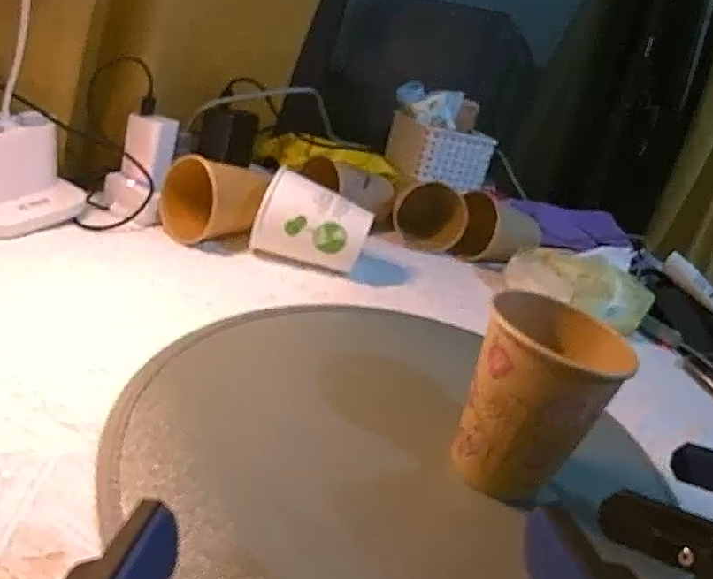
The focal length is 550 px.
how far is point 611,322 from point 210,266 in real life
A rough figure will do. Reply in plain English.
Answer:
distance from point 210,266 to point 611,322 is roughly 35 centimetres
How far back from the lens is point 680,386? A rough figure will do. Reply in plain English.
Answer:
Point 680,386 appears at a camera distance of 42 centimetres.
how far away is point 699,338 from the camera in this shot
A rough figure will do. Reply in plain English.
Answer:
Point 699,338 has a depth from the camera of 50 centimetres.
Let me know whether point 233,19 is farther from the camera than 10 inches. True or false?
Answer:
true
